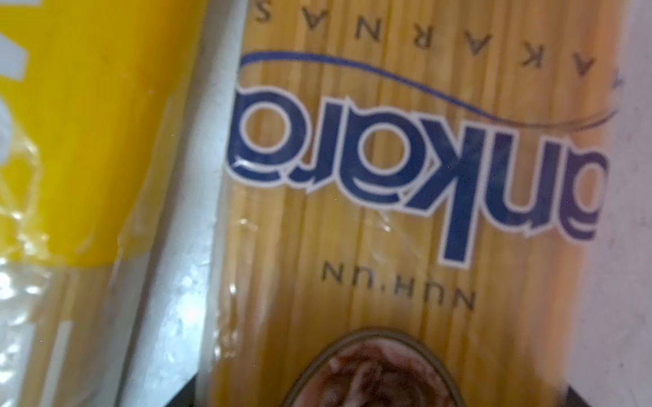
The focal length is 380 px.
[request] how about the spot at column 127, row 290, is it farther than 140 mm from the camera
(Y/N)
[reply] N.
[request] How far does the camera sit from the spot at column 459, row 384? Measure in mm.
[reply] 67 mm.
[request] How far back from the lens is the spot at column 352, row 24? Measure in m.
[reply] 0.067 m.
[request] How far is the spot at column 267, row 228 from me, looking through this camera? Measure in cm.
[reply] 6.8 cm.
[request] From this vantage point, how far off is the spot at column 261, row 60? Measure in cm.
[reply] 6.9 cm.
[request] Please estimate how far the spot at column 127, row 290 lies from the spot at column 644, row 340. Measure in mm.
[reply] 124 mm.
